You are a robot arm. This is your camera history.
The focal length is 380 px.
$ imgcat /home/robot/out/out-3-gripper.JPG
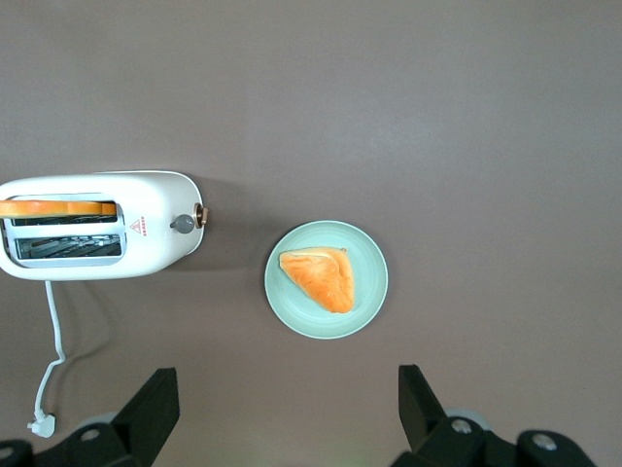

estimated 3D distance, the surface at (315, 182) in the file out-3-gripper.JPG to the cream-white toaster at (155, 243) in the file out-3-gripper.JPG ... 0.265 m
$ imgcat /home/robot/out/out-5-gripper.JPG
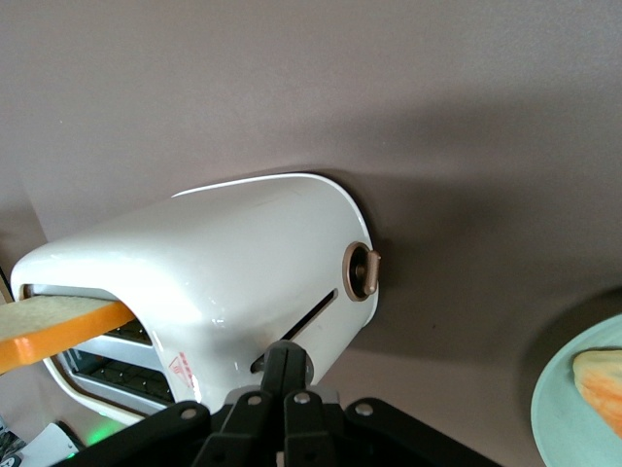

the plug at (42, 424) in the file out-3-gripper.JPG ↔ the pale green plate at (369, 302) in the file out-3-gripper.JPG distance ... 0.607 m
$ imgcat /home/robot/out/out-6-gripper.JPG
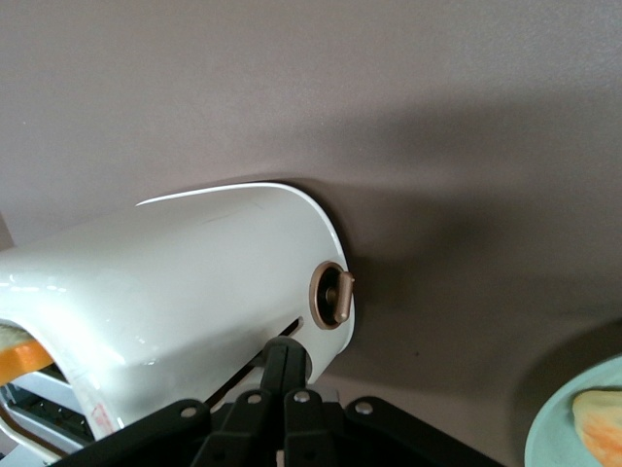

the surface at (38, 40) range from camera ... 0.358 m
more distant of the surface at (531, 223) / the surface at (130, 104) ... the surface at (130, 104)
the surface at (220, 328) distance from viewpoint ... 0.156 m
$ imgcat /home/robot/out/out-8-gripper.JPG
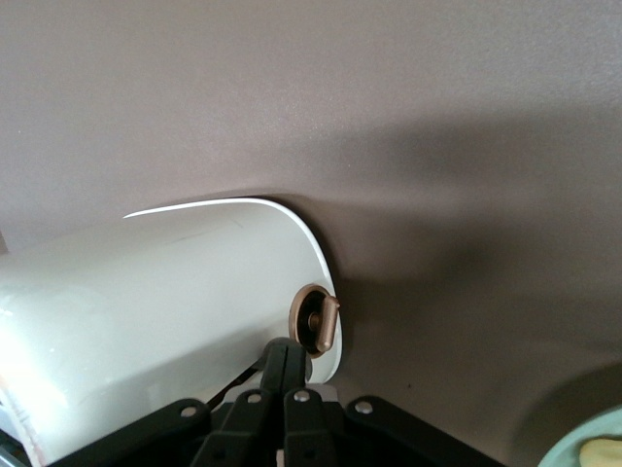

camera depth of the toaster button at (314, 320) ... 0.204 m
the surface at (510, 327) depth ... 0.193 m
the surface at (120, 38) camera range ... 0.287 m
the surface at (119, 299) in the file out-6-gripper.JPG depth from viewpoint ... 0.141 m
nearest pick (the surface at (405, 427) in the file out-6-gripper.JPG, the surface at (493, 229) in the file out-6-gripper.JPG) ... the surface at (405, 427) in the file out-6-gripper.JPG
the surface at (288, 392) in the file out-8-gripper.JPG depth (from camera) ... 0.116 m
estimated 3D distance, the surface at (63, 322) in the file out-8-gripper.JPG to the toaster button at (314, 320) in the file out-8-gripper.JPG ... 0.116 m
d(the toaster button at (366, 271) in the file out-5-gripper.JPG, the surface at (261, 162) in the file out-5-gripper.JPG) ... 0.135 m
